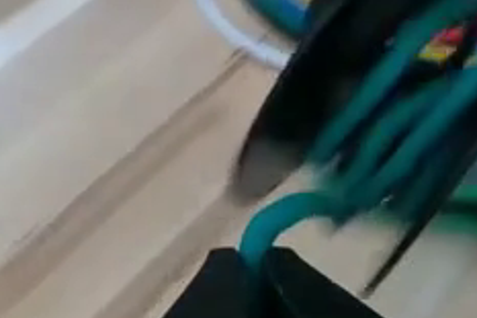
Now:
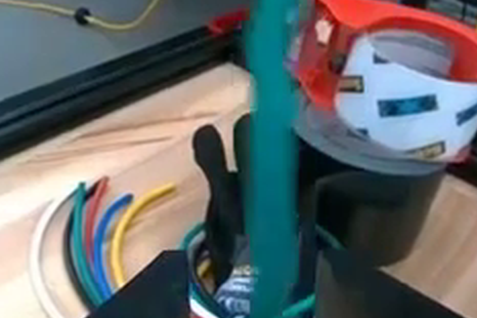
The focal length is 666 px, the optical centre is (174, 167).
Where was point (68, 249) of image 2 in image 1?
out of view
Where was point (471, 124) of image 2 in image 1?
out of view
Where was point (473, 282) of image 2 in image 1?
out of view
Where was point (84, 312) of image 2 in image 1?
[265, 29]
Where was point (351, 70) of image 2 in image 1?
out of view
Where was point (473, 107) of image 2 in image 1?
out of view
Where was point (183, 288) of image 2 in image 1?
on the gripper
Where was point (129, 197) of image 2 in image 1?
out of view
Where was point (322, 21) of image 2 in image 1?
out of view
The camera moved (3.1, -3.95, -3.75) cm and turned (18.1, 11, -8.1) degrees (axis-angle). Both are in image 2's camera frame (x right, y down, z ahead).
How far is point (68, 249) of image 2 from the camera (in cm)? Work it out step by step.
Match in image 1: out of view, so can't triangulate
Depth by eye ≈ 39.1 cm
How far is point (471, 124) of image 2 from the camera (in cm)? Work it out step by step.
Match in image 1: out of view, so can't triangulate
Depth by eye ≈ 36.6 cm
